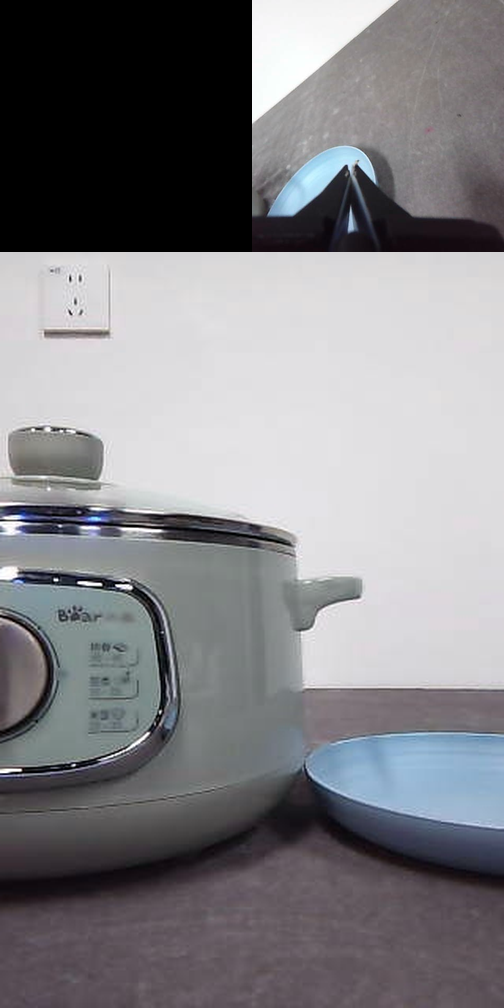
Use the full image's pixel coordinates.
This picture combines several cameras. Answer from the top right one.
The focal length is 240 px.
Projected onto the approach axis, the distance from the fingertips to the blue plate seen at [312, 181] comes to 19.6 cm.
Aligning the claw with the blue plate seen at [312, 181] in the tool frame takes 5.9 cm left and 14.2 cm down.
